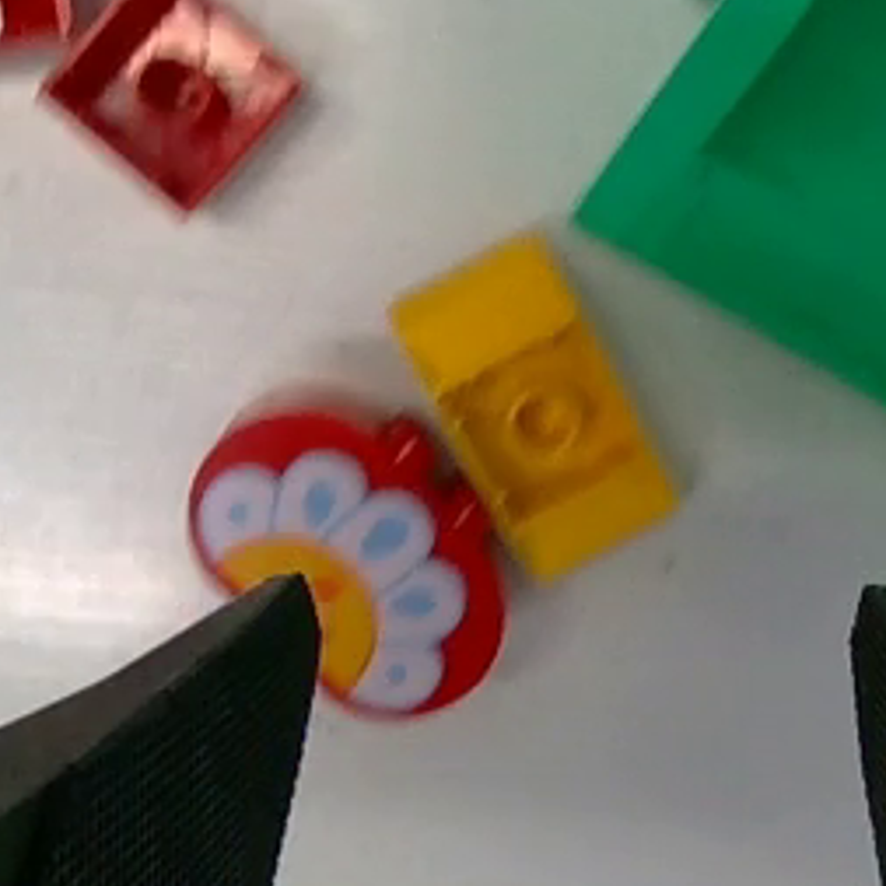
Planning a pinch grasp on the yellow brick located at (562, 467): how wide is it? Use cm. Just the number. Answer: 3.2
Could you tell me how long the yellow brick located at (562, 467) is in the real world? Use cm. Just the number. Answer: 5.8
